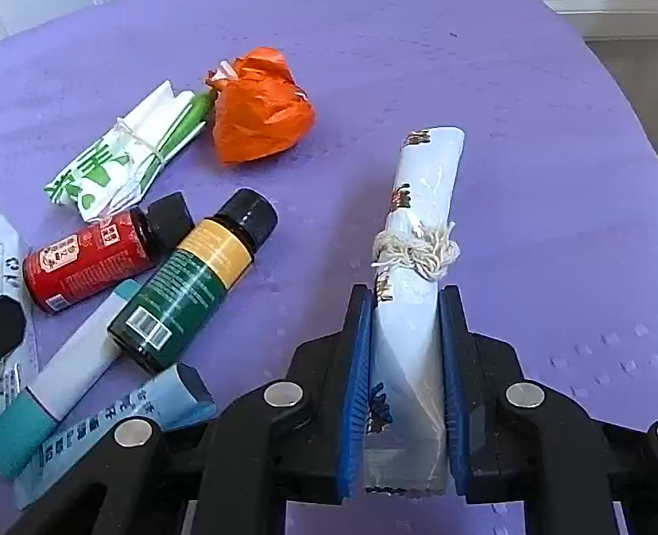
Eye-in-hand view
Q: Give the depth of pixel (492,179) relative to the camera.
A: 6.7 in.
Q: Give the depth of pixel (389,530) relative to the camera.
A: 4.5 in.
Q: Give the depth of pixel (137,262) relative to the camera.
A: 6.7 in.
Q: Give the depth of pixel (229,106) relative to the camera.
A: 7.2 in.
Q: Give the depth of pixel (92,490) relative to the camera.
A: 2.5 in.
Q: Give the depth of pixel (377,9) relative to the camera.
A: 10.4 in.
